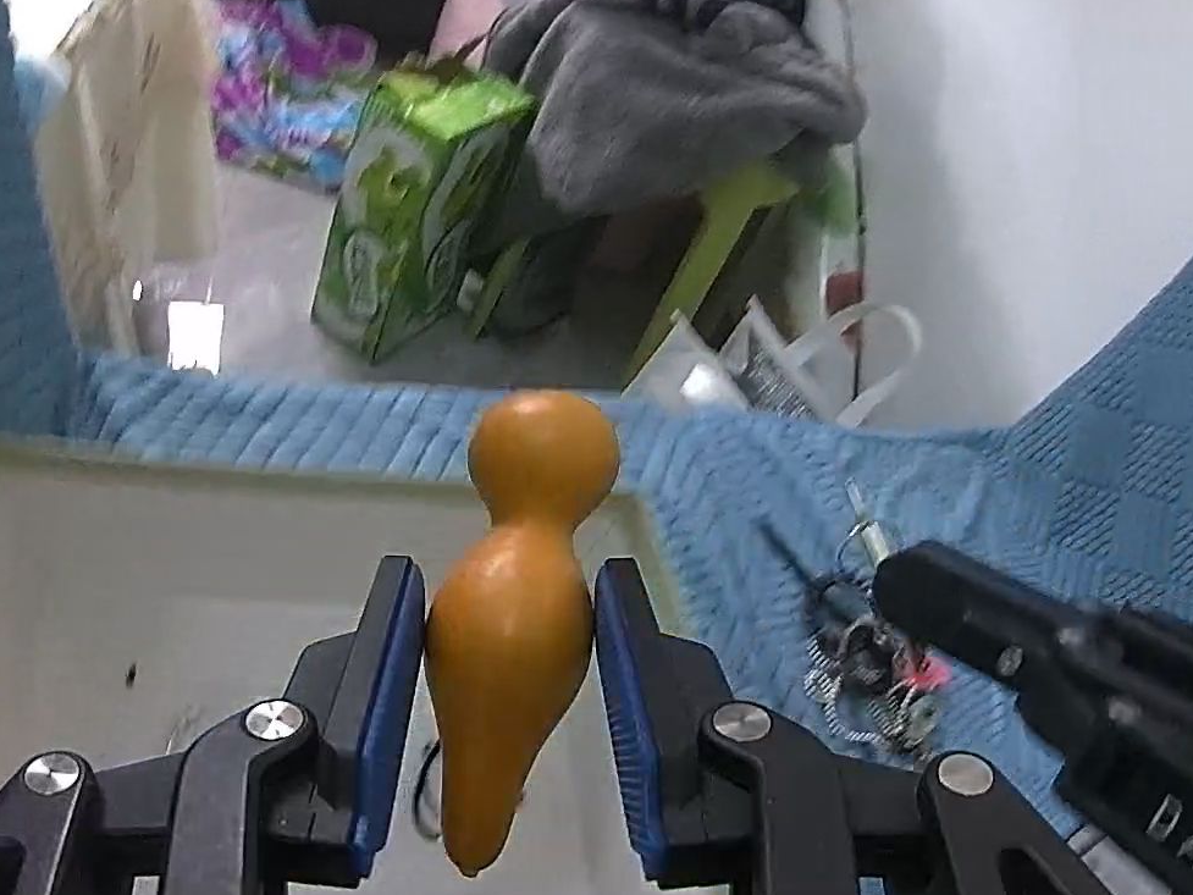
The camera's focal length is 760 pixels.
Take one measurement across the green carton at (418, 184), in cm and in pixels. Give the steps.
Actual span ~ 36.6 cm
Edge pixels: (356, 350), (462, 71)
Span in the image = sqrt((462 - 356)**2 + (350 - 71)**2) = 298 px
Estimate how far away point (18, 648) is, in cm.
23.6
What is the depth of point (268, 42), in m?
1.23
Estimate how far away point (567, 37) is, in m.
0.78
